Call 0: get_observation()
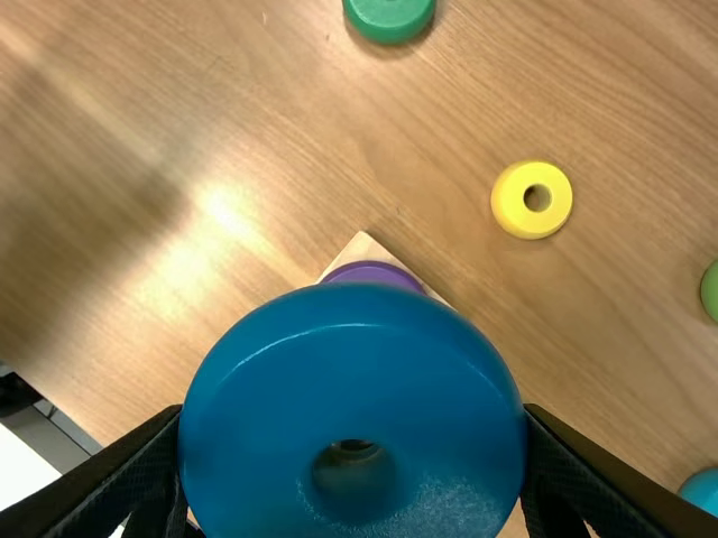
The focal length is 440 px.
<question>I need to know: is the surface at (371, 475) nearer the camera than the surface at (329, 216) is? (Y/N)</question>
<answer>Y</answer>
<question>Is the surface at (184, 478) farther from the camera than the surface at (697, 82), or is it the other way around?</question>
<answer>the surface at (697, 82)</answer>
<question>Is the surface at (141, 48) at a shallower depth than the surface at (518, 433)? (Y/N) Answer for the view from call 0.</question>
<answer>N</answer>
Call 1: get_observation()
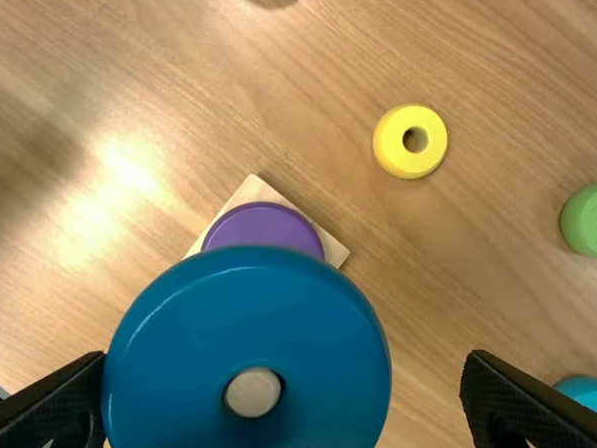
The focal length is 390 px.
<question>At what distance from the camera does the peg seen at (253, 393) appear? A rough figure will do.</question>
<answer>0.08 m</answer>
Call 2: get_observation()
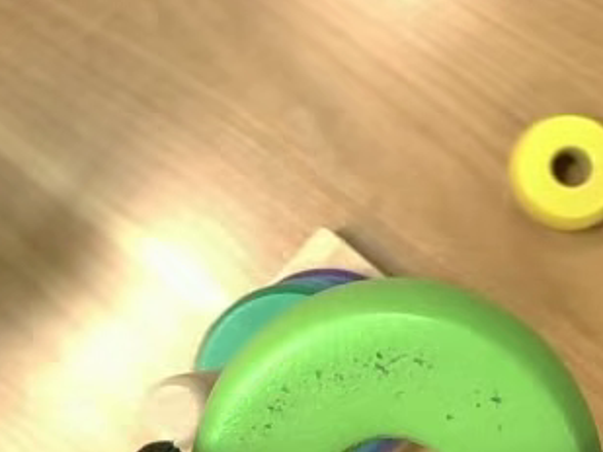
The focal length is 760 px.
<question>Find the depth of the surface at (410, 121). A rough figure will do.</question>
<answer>0.33 m</answer>
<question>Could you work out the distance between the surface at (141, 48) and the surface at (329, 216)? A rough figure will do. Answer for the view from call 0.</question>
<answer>0.17 m</answer>
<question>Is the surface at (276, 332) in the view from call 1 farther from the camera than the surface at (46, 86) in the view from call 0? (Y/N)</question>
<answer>N</answer>
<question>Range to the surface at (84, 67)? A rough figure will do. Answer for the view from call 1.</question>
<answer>0.26 m</answer>
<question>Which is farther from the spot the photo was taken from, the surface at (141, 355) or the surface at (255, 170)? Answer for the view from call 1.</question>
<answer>the surface at (255, 170)</answer>
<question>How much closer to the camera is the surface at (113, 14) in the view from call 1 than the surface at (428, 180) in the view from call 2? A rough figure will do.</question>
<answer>0.07 m</answer>
